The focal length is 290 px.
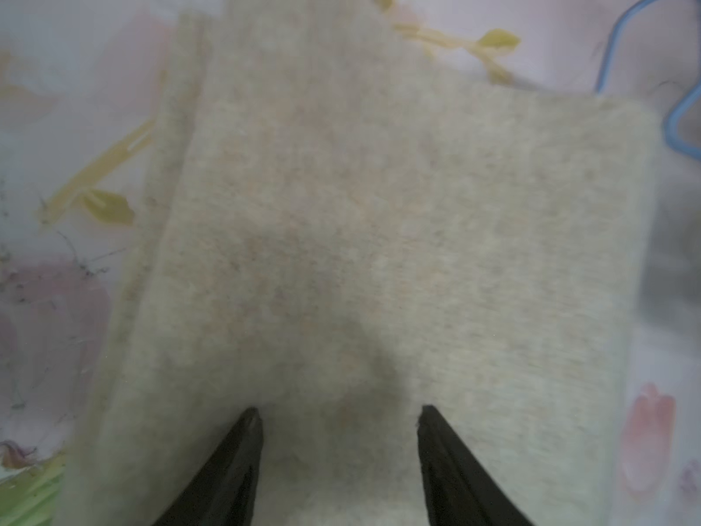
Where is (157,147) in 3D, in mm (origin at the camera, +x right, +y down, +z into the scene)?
(-78, -44, 116)

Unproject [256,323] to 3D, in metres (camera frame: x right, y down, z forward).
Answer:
(-0.034, 0.020, 0.105)

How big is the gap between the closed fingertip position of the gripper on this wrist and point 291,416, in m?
0.022

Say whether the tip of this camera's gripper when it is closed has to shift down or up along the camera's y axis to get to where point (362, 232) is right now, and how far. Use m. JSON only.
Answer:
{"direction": "up", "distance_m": 0.059}

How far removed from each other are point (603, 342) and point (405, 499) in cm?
9.3

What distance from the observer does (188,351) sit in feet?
0.332

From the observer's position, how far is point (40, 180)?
0.354 ft

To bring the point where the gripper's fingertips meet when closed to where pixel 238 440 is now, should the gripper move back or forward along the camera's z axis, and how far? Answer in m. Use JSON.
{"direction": "back", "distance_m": 0.019}

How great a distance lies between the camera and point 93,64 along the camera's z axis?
112mm

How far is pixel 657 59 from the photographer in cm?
20.2

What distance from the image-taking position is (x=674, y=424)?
0.212 meters

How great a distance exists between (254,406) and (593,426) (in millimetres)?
128

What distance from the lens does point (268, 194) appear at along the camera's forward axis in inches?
4.06

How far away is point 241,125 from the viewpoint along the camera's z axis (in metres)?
0.105

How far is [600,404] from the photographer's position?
0.386ft

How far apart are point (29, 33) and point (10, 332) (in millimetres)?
107

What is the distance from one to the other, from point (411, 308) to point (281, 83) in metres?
0.090

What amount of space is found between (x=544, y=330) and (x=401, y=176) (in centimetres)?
7.6

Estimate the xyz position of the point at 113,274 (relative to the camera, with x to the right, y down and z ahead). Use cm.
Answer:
(-9.5, 0.4, 11.5)

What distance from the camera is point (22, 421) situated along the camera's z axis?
0.108 m

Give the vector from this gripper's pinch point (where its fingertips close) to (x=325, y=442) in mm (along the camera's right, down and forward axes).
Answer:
(-6, 13, 12)

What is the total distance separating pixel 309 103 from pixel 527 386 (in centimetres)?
12.5
